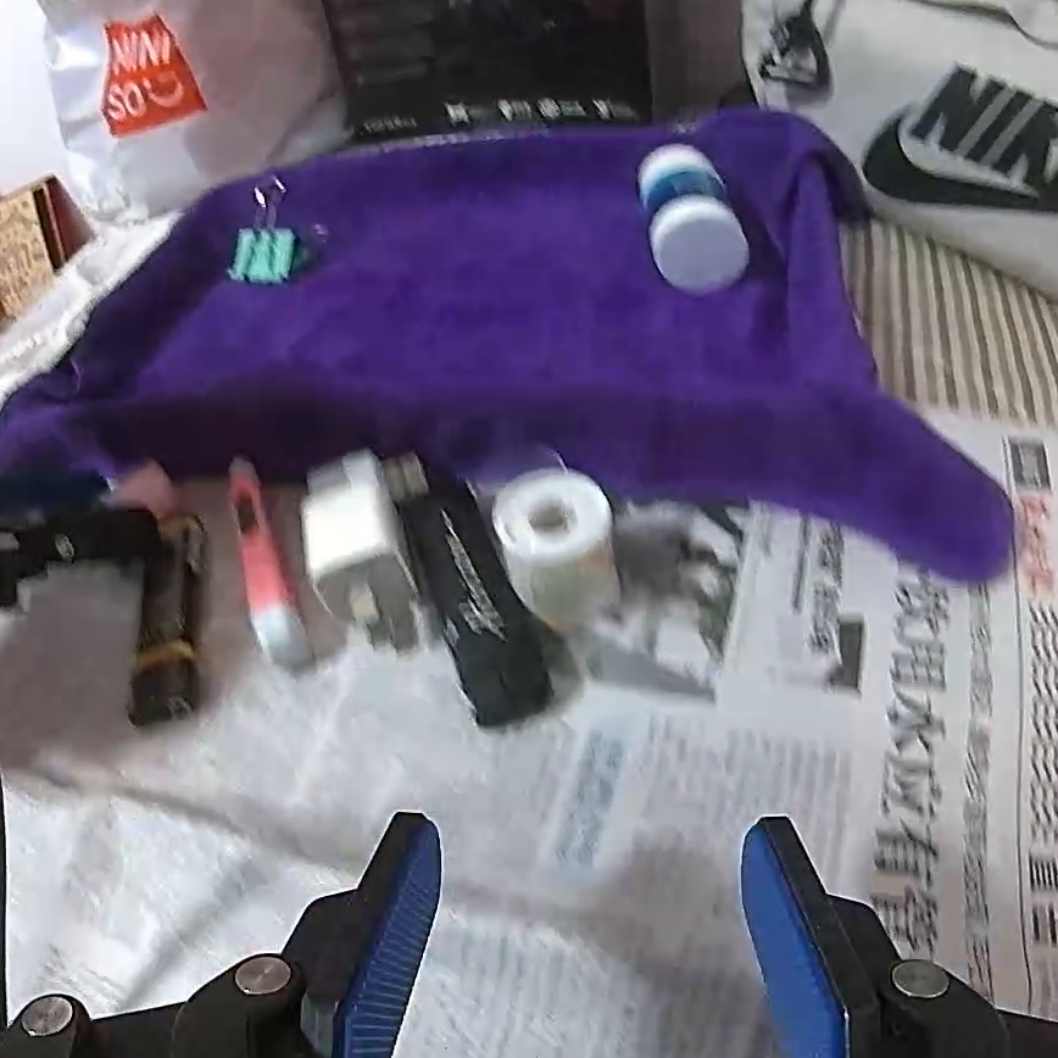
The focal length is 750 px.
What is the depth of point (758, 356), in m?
0.244
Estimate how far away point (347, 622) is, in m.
0.207
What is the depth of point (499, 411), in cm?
20.5
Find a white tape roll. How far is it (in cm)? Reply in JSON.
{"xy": [552, 519], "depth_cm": 19.1}
